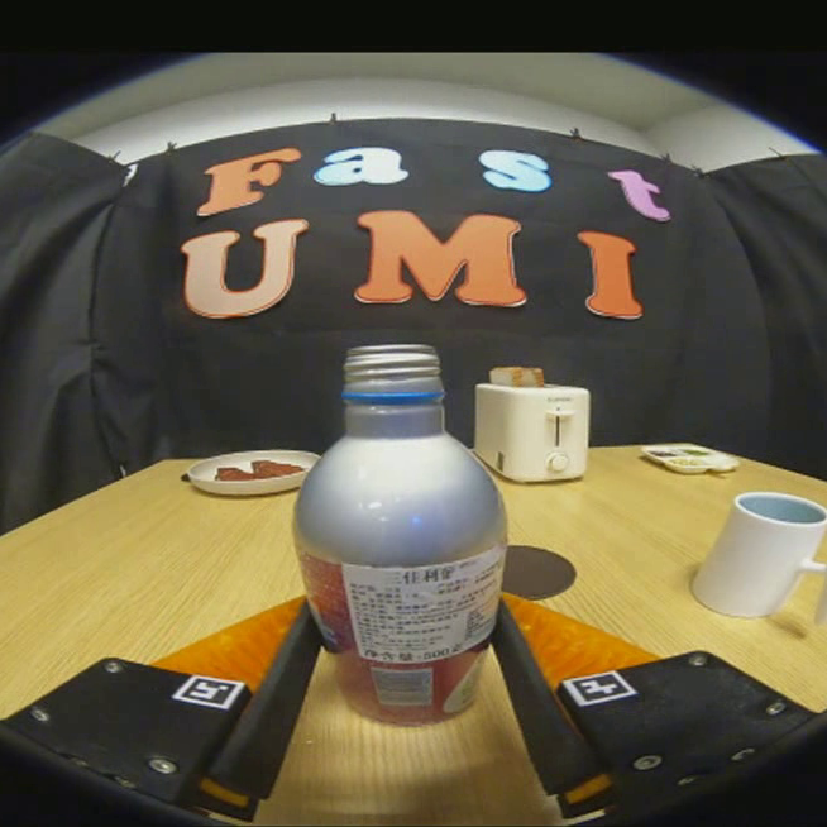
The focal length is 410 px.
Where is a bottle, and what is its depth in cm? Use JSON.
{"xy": [401, 541], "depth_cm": 9.4}
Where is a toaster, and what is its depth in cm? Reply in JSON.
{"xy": [530, 430], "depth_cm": 46.5}
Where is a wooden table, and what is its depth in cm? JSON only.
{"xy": [103, 591], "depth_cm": 23.3}
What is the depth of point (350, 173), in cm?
64.5
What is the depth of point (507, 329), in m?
0.729
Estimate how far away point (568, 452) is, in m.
0.458
